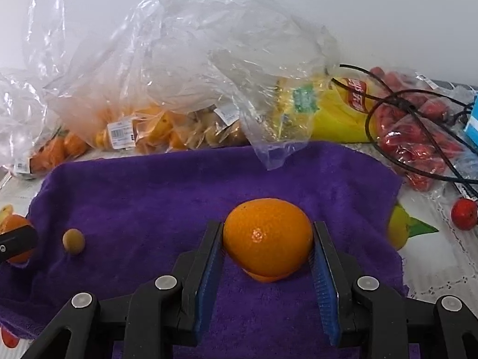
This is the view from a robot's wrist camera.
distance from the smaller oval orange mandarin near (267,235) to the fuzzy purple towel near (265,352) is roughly 10.6 centimeters
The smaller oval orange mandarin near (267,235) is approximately 3.4 centimeters in width.
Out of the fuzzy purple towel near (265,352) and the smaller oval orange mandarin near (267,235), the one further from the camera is the fuzzy purple towel.
